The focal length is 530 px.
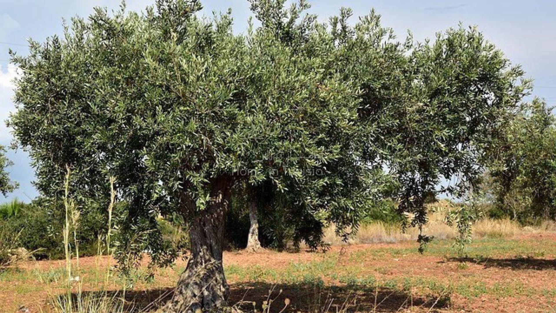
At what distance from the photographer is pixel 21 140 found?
1023cm

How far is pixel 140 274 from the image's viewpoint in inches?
487

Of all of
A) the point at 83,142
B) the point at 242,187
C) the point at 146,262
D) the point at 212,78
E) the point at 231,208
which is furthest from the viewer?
the point at 231,208

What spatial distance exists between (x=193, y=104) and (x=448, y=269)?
1491 cm

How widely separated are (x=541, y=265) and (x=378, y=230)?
1191 cm

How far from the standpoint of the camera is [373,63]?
1002 cm

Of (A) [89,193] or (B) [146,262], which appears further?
(B) [146,262]

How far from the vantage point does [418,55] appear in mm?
10758

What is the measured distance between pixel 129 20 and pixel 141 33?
0.40 meters

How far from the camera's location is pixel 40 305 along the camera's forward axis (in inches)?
499

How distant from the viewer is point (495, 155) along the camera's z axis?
1183 centimetres

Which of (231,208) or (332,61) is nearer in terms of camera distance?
(332,61)

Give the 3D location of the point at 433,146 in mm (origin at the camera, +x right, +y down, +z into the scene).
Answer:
(3062, -190, 10375)

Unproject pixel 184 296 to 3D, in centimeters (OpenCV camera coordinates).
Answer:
(-195, 289, 1097)

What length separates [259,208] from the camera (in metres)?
13.1

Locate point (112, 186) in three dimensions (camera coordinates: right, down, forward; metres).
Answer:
(-1.82, 0.33, 5.80)

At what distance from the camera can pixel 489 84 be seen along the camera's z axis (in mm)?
10984

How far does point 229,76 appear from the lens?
27.7ft

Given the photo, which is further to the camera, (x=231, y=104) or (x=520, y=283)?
(x=520, y=283)

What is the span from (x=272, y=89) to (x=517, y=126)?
20.4 ft

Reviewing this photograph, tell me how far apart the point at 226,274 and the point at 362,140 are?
33.5 ft

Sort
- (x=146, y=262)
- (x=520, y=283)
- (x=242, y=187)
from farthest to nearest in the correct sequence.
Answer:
(x=146, y=262) → (x=520, y=283) → (x=242, y=187)

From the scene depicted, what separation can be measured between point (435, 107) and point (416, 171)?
1700mm
